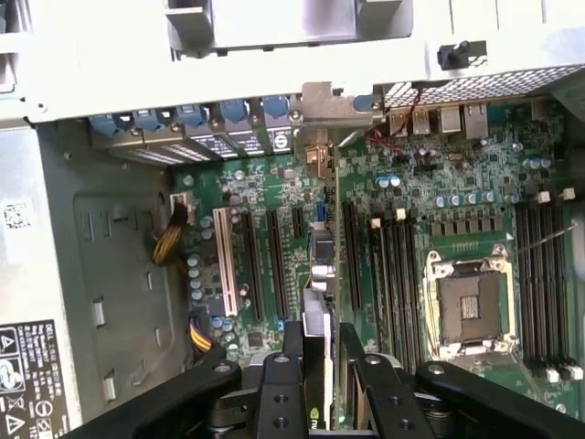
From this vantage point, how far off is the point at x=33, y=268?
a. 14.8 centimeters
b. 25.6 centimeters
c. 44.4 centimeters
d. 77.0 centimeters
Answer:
a
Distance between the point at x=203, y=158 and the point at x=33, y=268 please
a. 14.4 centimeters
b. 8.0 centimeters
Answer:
a
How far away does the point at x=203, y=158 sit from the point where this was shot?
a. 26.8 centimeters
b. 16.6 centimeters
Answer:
a
